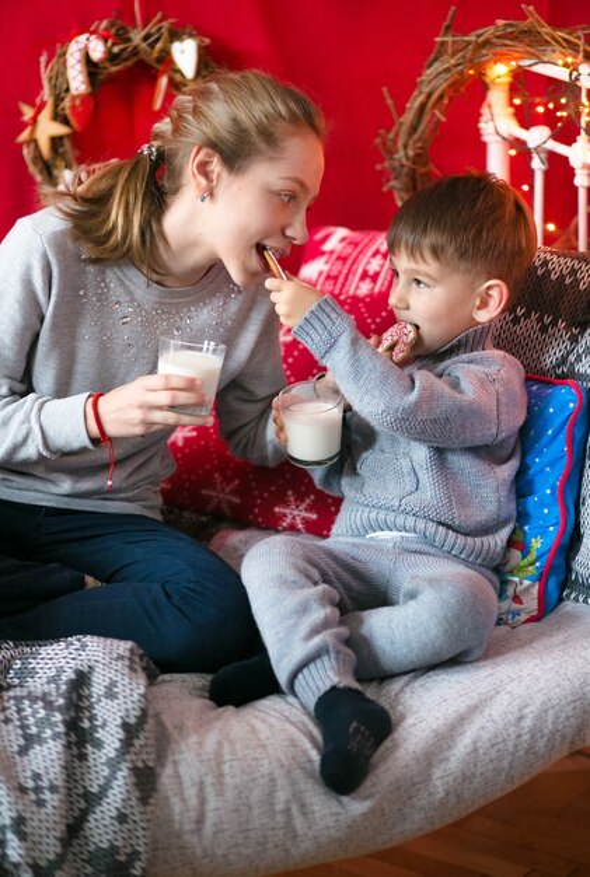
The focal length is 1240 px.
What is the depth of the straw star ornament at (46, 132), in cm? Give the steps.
Edges: (49, 98), (48, 160)
Physical span ≈ 15.3 cm
Span in pixels = √((49 − 48)² + (160 − 98)²) = 62 px
Distance from the camera = focal length × physical span ÷ span in pixels = 1240 × 15.3 ÷ 62 = 306.0 cm
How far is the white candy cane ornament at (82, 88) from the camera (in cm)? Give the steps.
Edges: (101, 32), (74, 130)
Physical span ≈ 24.3 cm
Span in pixels = √((101 − 74)² + (130 − 32)²) = 102 px
Distance from the camera = focal length × physical span ÷ span in pixels = 1240 × 24.3 ÷ 102 = 295.4 cm
